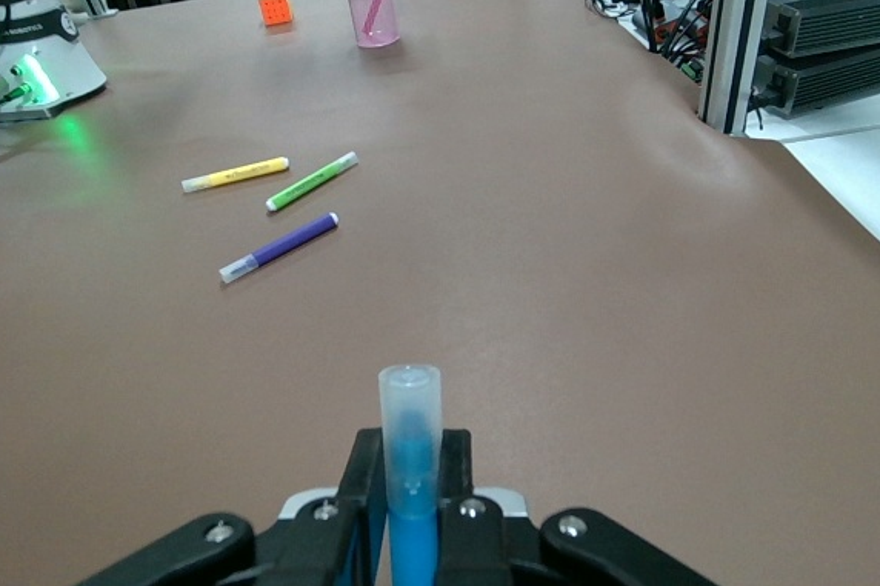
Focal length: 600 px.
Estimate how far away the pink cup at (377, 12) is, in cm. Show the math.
Actual size ≈ 8.2 cm
Endpoints: (351, 19), (394, 9)
Apparent size = √((394 − 351)² + (19 − 9)²) = 44 px
Depth = focal length × actual size / apparent size = 600 × 8.2 / 44 = 111.8 cm
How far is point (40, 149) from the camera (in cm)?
90.6
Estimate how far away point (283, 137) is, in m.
0.836
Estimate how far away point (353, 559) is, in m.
0.112
